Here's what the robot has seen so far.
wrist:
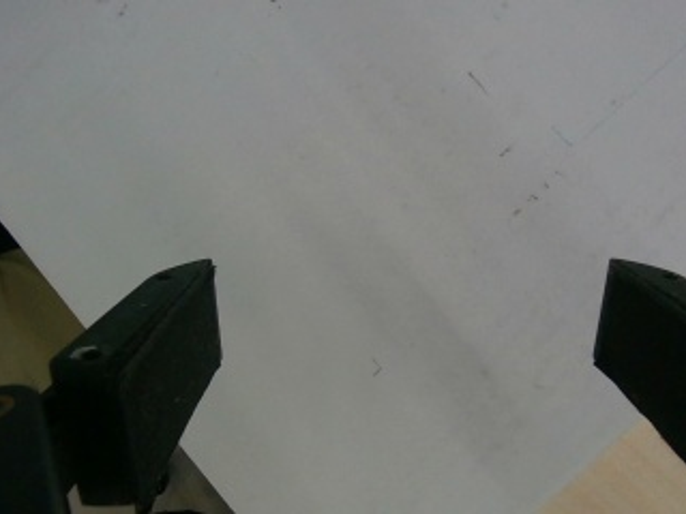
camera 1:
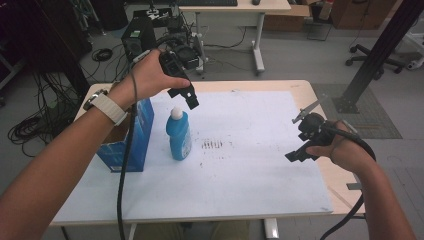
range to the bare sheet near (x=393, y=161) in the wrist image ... 9.5in
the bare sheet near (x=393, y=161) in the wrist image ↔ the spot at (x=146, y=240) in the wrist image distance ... 5.3in
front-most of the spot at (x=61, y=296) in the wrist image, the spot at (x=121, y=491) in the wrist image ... the spot at (x=121, y=491) in the wrist image
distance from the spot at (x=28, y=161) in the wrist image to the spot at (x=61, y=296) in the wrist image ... 3.0in
